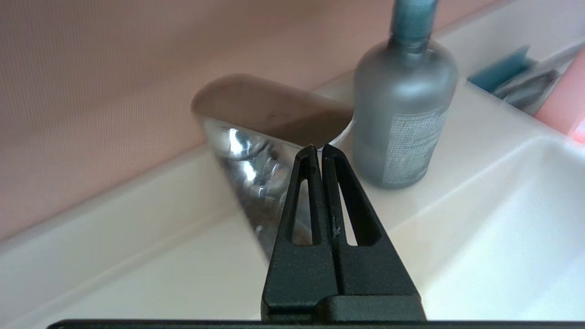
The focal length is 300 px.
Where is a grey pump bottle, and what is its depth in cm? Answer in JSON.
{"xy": [404, 109], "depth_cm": 19.6}
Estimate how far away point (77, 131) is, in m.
0.23
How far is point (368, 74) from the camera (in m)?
0.20
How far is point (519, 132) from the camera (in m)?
0.31
